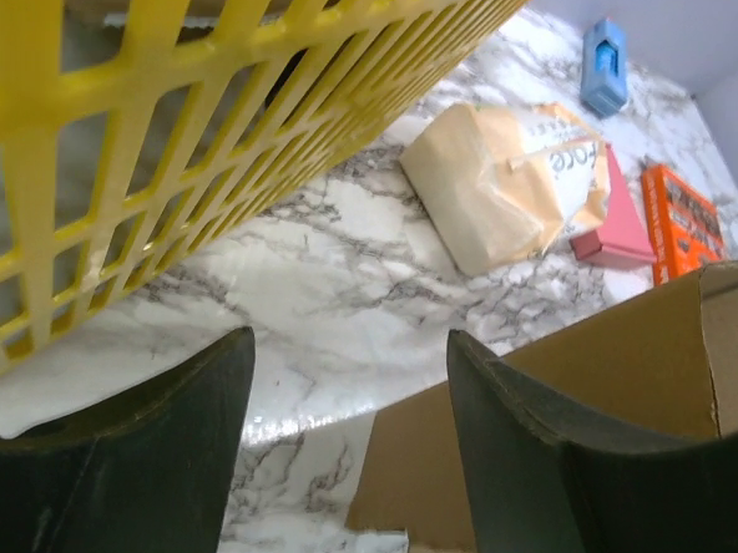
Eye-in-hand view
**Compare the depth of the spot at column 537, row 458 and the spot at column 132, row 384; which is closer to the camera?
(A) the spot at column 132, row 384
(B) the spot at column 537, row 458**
(B) the spot at column 537, row 458

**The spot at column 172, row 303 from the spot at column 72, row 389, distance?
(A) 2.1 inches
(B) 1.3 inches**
(A) 2.1 inches

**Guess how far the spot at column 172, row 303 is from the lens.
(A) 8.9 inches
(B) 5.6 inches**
(A) 8.9 inches

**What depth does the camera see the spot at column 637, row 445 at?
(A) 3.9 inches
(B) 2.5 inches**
(B) 2.5 inches

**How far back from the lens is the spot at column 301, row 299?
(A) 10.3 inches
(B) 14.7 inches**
(A) 10.3 inches

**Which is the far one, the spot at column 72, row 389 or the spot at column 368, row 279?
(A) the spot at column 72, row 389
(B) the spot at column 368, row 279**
(B) the spot at column 368, row 279

